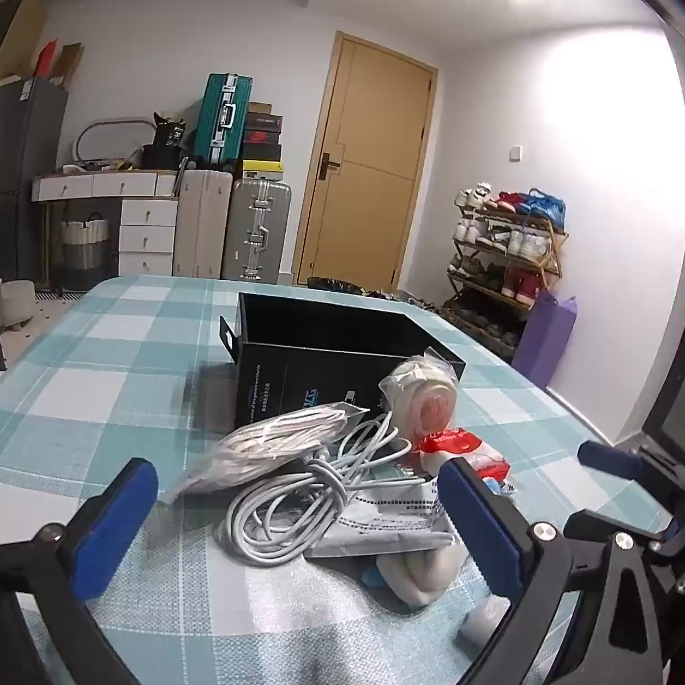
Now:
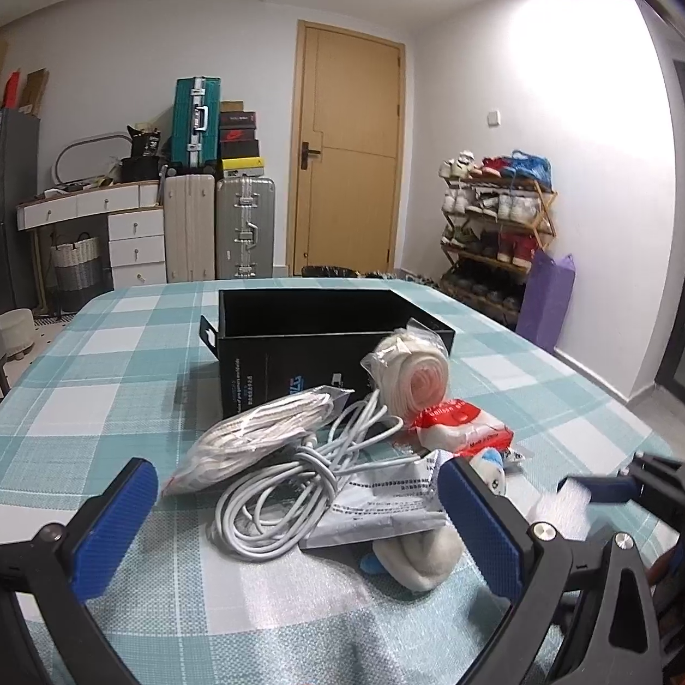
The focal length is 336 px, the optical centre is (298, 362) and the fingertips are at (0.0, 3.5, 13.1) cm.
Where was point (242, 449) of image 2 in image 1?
[264, 455]
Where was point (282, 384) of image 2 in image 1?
[296, 395]
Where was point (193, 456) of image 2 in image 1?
[213, 458]
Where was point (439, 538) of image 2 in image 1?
[441, 557]
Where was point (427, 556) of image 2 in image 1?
[428, 572]
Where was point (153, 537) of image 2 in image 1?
[158, 534]
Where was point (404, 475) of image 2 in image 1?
[410, 495]
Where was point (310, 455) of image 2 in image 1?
[324, 467]
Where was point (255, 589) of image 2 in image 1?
[260, 593]
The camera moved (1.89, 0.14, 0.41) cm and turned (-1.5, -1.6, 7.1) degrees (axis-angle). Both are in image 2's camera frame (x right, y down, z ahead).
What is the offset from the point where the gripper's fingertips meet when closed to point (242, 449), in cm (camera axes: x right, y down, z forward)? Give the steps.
Match in image 1: (264, 455)
Lens distortion: small
Corrected for the turn = (264, 455) rotated by (1.5, 1.6, -7.1) degrees = (285, 448)
Shift in x = 285 - 242 = 43 px
Pixels from centre = 285 - 298 = -13 px
Depth = (focal length * move right - pixels from centre * move ahead) / shift = (336 * 1.89 - (-13) * 0.41) / 43 = (635.04 - (-5.33)) / 43 = 640.37 / 43 = 14.9 cm
Right of the camera ≈ -2.6 cm
Down from the camera ≈ 4.0 cm
Offset = (right, down, depth) - fingertips = (-2.6, 4.0, 14.9) - (0.0, 3.5, 13.1) = (-2.6, 0.5, 1.8) cm
Between the fingers? no
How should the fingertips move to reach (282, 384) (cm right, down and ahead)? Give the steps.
Match in image 1: (296, 395)
Lens distortion: small
Corrected for the turn = (296, 395) rotated by (1.5, 1.6, -7.1) degrees = (309, 386)
Shift in x = 309 - 282 = 27 px
Pixels from centre = 309 - 298 = 11 px
Depth = (focal length * move right - pixels from centre * move ahead) / shift = (336 * 1.89 - 11 * 0.41) / 27 = (635.04 - 4.51) / 27 = 630.53 / 27 = 23.4 cm
Right of the camera = (x - centre x) * depth / focal length = (282 - 298) * 23.4 / 336 = -1.1 cm
Down from the camera = (y - centre y) * depth / focal length = (384 - 362) * 23.4 / 336 = 1.5 cm
Offset = (right, down, depth) - fingertips = (-1.1, 1.5, 23.4) - (0.0, 3.5, 13.1) = (-1.1, -2.0, 10.3) cm
Between the fingers? no
